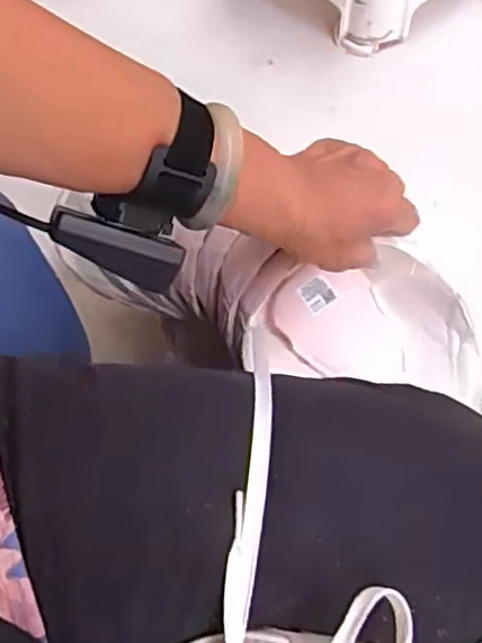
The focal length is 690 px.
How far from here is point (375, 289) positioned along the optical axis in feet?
1.737

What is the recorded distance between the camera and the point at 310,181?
1.233 feet

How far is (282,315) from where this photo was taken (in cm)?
52.2

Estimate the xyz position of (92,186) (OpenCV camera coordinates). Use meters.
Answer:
(-0.070, -0.065, 0.322)

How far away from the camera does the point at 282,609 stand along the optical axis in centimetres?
31.4

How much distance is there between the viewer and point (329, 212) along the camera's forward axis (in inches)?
14.58

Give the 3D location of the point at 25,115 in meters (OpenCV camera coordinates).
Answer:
(-0.086, -0.083, 0.268)

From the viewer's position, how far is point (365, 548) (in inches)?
12.37

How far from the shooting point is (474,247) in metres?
0.762

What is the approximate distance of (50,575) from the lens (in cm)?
30.1

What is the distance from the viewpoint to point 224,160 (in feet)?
1.098
